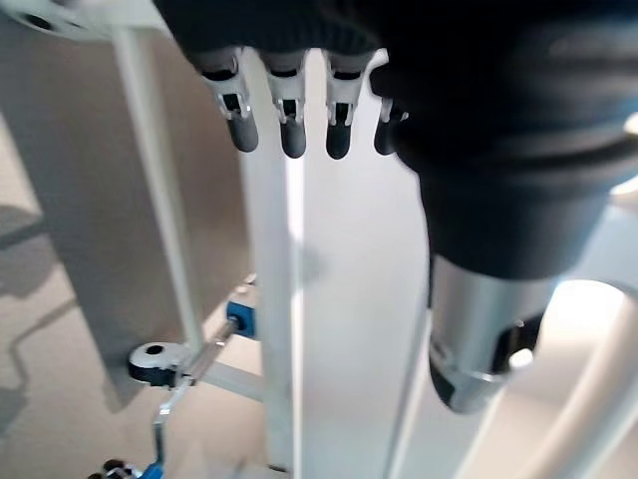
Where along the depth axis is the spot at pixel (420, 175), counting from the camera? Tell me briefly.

Maybe 0.063 metres.

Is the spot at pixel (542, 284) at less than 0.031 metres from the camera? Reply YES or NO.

NO

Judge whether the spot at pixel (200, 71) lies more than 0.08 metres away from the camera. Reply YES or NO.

YES

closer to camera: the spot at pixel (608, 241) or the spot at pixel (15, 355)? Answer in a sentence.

The spot at pixel (608, 241) is nearer the lens.

